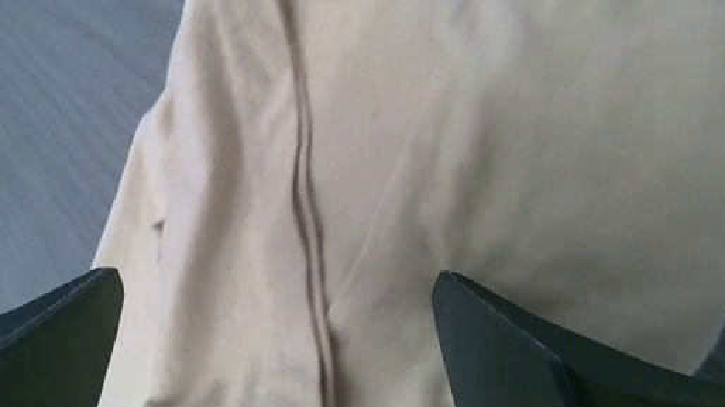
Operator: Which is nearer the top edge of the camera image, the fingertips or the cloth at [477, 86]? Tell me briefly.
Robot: The cloth at [477, 86] is nearer the top of the camera image than the fingertips.
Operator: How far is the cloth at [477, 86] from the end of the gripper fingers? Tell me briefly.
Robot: The gap is 7.7 cm.
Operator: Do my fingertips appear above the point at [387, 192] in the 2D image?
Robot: No.
